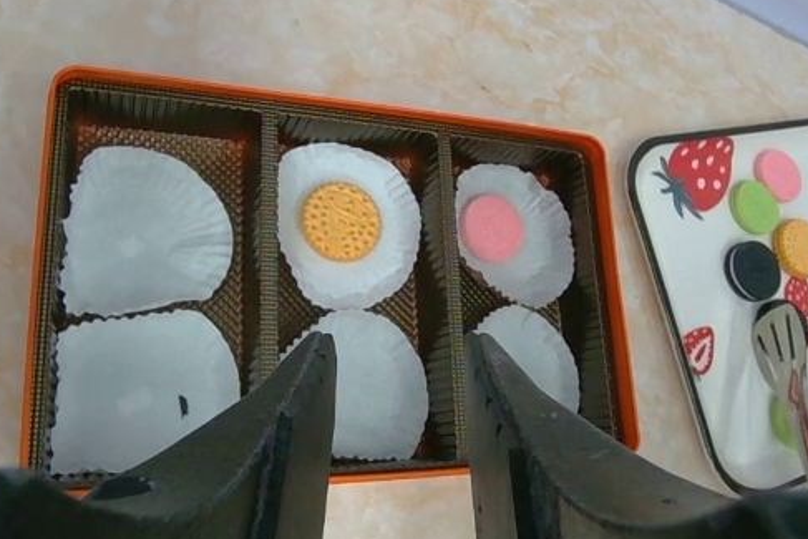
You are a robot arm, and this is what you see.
> Someone meant to say 'the right one' of the pink cookie near (493, 226) and the orange cookie near (342, 218), as the camera sees them, but said 'the left one' by mistake. Which did they intend, the pink cookie near (493, 226) or the orange cookie near (342, 218)?
the pink cookie
> If the image were flipped horizontally, which would be further left, the pink cookie near (493, 226) or the orange cookie near (342, 218)?
the pink cookie
